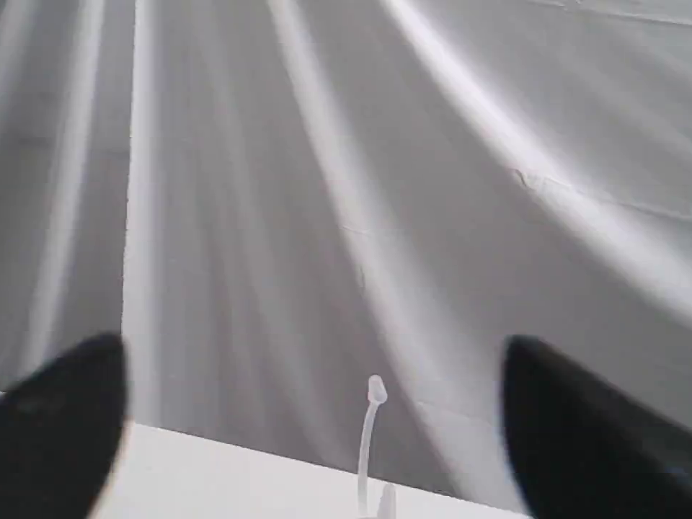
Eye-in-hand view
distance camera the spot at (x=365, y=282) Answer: 101.2 centimeters
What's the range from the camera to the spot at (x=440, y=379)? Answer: 105.9 centimeters
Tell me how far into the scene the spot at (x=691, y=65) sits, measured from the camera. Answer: 94.5 centimeters
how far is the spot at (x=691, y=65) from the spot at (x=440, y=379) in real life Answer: 59.0 centimeters
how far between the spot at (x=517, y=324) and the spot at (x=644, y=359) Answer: 19.3 centimeters
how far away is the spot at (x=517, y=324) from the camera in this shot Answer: 106.4 centimeters
